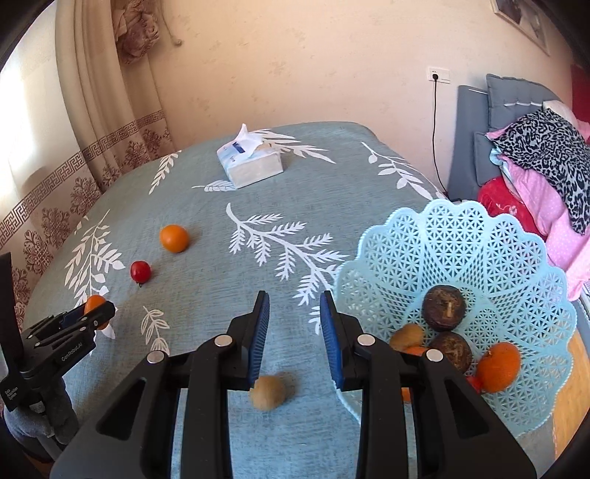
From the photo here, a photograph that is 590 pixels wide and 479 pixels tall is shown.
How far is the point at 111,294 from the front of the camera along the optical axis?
239 mm

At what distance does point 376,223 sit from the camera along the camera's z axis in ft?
0.853

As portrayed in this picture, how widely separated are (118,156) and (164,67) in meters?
0.561

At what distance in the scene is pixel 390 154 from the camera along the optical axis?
1.293ft

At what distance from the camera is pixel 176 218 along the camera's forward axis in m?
0.337

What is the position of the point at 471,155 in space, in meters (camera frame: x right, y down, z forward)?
(1.103, -0.533, 0.995)

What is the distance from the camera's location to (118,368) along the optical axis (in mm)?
161

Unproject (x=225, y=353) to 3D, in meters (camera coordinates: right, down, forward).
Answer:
(-0.024, 0.039, 0.071)

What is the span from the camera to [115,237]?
1.098 feet

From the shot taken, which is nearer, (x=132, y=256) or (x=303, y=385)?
(x=303, y=385)

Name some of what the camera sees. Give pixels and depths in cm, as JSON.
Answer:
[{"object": "table", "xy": [207, 206], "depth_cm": 34.3}, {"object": "light blue lattice basket", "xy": [461, 251], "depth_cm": 17.7}, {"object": "small tan fruit", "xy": [268, 391], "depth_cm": 13.1}, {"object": "tissue pack", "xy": [251, 162], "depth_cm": 35.3}]

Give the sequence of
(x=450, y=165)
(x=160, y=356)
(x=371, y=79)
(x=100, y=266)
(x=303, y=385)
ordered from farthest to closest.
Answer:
(x=450, y=165) → (x=371, y=79) → (x=100, y=266) → (x=303, y=385) → (x=160, y=356)

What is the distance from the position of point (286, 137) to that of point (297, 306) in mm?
424

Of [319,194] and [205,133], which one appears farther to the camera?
[205,133]

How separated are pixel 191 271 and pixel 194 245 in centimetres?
4.7

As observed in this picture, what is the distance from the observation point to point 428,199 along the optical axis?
0.267 meters

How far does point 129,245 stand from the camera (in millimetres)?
311

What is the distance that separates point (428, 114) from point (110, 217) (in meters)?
1.546
